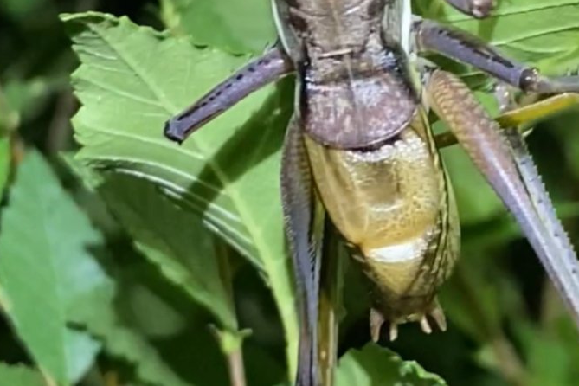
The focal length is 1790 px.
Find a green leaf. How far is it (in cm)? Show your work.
Pixel: (207, 159)
Edges: (76, 16), (295, 355)
Apparent size = sqrt((295 - 76)^2 + (355 - 16)^2) = 404 px
Actual size: about 2.7 cm
Depth = focal length * actual size / apparent size = 1790 * 2.7 / 404 = 12.0 cm
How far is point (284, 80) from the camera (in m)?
0.126
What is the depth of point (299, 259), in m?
0.121
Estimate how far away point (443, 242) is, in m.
0.121
